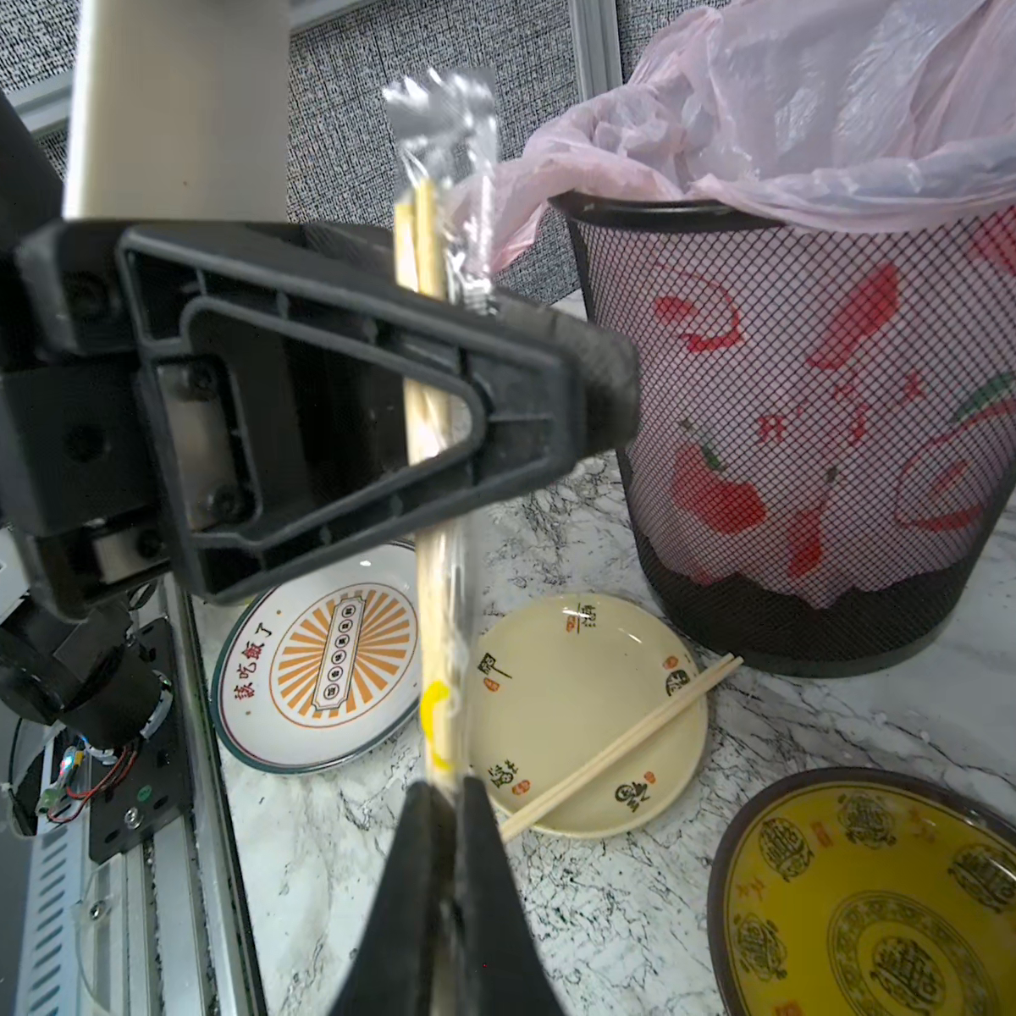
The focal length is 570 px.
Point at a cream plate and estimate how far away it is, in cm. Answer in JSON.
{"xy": [589, 705], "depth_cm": 36.8}
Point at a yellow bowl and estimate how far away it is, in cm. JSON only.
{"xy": [887, 924], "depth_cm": 24.9}
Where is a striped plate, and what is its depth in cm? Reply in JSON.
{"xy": [323, 669], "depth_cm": 45.2}
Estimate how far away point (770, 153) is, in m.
0.30
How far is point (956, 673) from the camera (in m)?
0.32
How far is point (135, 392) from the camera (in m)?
0.11
